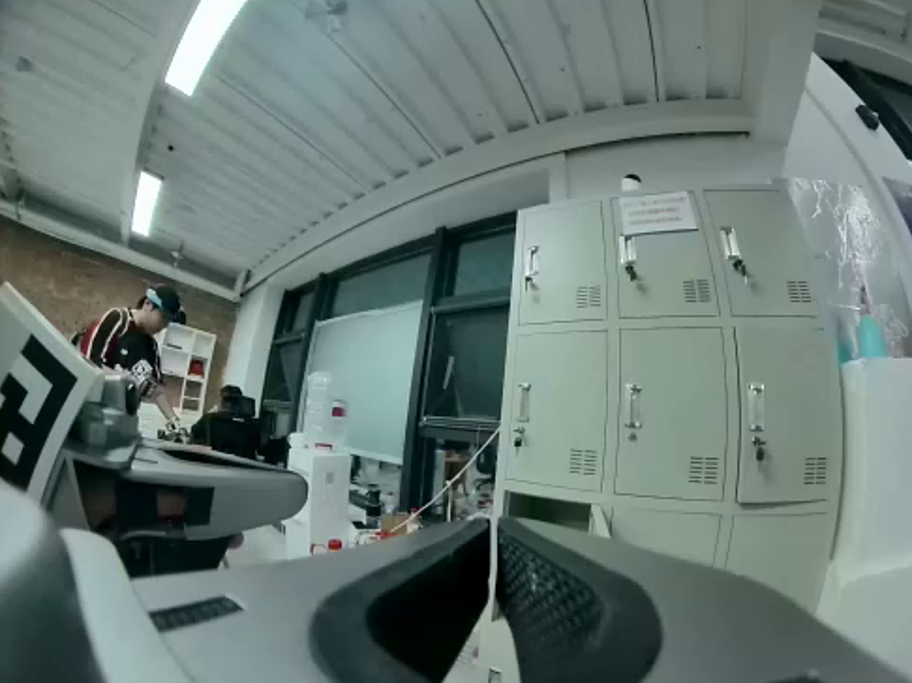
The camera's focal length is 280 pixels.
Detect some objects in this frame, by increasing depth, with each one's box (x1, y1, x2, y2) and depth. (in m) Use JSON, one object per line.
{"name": "grey metal locker cabinet", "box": [610, 507, 721, 565], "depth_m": 0.521}
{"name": "grey metal locker cabinet", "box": [614, 328, 728, 501], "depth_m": 0.608}
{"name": "grey metal locker cabinet", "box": [610, 199, 719, 317], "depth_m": 0.661}
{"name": "grey metal locker cabinet", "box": [503, 330, 606, 492], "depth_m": 0.733}
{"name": "grey metal locker cabinet", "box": [520, 203, 606, 325], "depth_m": 0.813}
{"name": "whiteboard", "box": [308, 302, 422, 465], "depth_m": 2.186}

